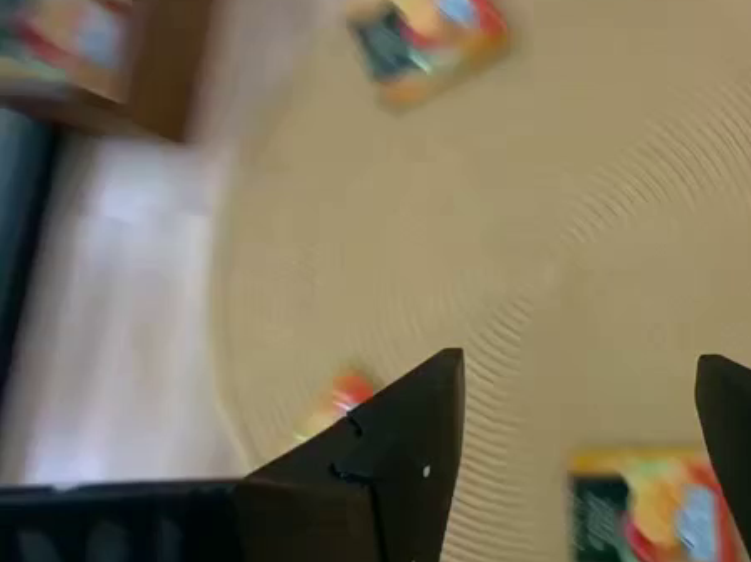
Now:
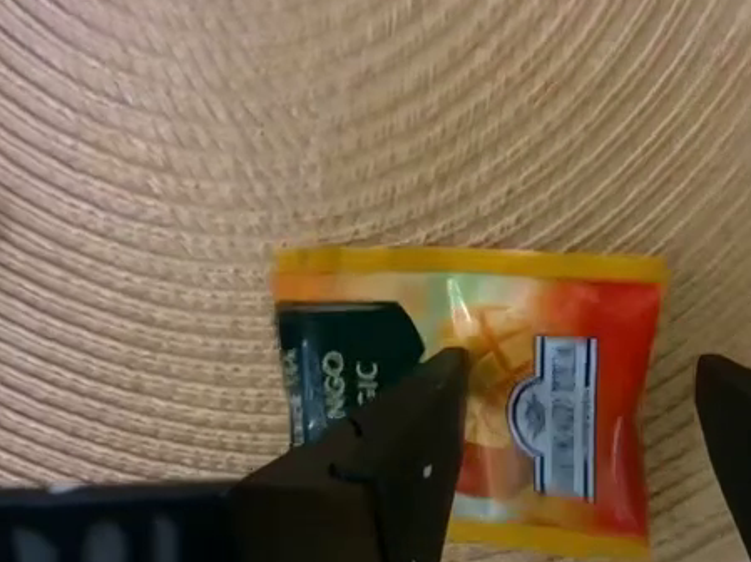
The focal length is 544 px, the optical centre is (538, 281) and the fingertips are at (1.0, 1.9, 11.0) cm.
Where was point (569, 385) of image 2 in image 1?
[703, 508]
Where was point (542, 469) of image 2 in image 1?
[693, 551]
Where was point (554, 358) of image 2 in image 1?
[696, 495]
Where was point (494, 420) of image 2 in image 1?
[666, 528]
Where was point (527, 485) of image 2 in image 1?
[689, 561]
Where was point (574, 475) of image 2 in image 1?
[710, 554]
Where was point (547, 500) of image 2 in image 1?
out of view
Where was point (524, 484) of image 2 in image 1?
[687, 560]
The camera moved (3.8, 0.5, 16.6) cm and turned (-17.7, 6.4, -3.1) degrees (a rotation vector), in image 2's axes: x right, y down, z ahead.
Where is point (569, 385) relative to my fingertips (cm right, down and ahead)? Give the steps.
Same point in image 1: (703, 508)
Lens distortion: small
Without the rotation = (703, 508) rotated by (17.7, -6.4, 3.1) degrees = (622, 331)
Shift in y = 331 - 385 = -54 px
Pixels from centre = 331 - 281 = 50 px
Depth = (focal length * move down - pixels from centre * move ahead) / shift = (544 * 0.5 - 50 * 16.6) / (-54) = (272 - 830) / (-54) = -558 / (-54) = 10.3 cm
Right of the camera = (x - centre x) * depth / focal length = (569 - 538) * 10.3 / 544 = 0.6 cm
Down from the camera = (y - centre y) * depth / focal length = (385 - 281) * 10.3 / 544 = 2.0 cm
From the fingertips = (right, down, depth) - fingertips = (0.6, 2.0, 10.3) - (1.0, 1.9, 11.0) = (-0.4, 0.1, -0.7) cm
Between the fingers? yes
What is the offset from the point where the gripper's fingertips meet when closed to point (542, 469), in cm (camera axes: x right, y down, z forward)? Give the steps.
Same point in image 1: (693, 551)
Lens distortion: small
Without the rotation = (693, 551) rotated by (17.7, -6.4, 3.1) degrees = (609, 366)
Shift in y = 366 - 469 = -103 px
Pixels from centre = 366 - 281 = 85 px
Depth = (focal length * move down - pixels from centre * move ahead) / shift = (544 * 0.5 - 85 * 16.6) / (-103) = (272 - 1411) / (-103) = -1139 / (-103) = 11.1 cm
Right of the camera = (x - centre x) * depth / focal length = (542 - 538) * 11.1 / 544 = 0.1 cm
Down from the camera = (y - centre y) * depth / focal length = (469 - 281) * 11.1 / 544 = 3.8 cm
From the fingertips = (right, down, depth) - fingertips = (0.1, 3.8, 11.1) - (1.0, 1.9, 11.0) = (-0.9, 1.9, 0.1) cm
Between the fingers? no
